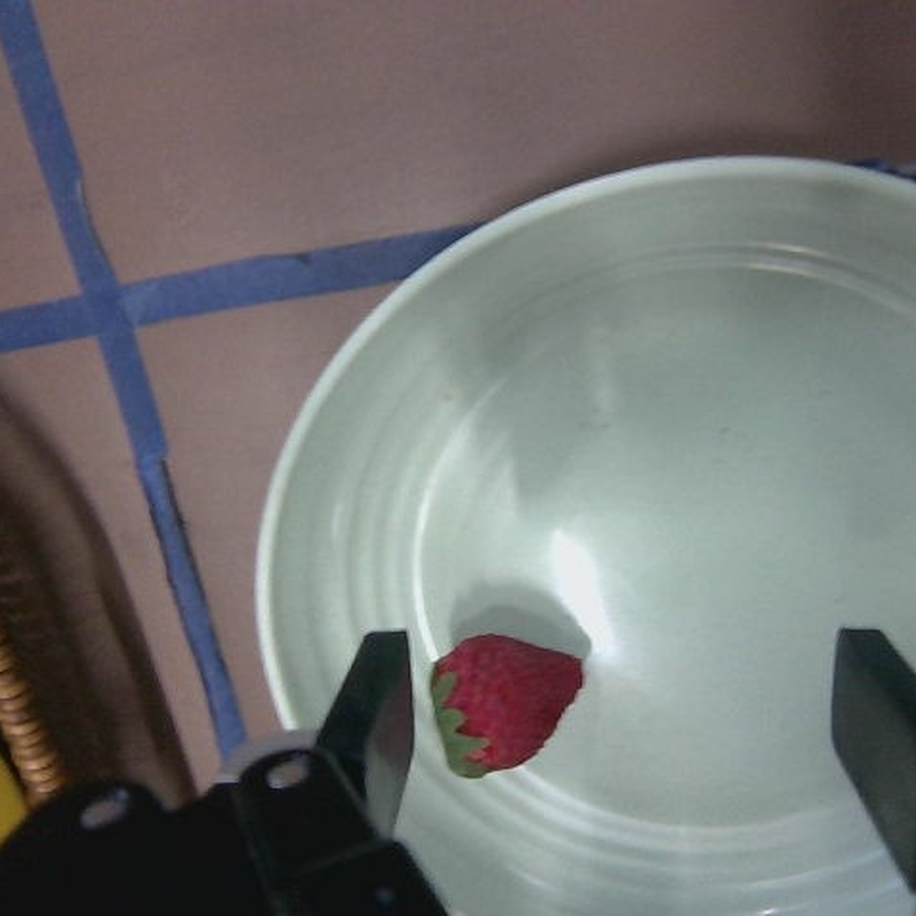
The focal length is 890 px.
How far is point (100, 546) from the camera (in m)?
0.230
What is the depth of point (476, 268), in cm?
17.4
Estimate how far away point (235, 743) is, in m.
0.247
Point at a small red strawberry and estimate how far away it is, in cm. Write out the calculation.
Location: (502, 691)
Edge pixels: (493, 636), (527, 758)
Size in the image = sqrt((527 - 493)^2 + (758 - 636)^2) = 127 px
Real size ≈ 2.8 cm
Distance from the camera = focal length * real size / size in the image = 890 * 2.8 / 127 = 19.6 cm
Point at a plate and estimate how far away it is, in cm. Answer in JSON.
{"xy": [707, 415], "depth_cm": 19.2}
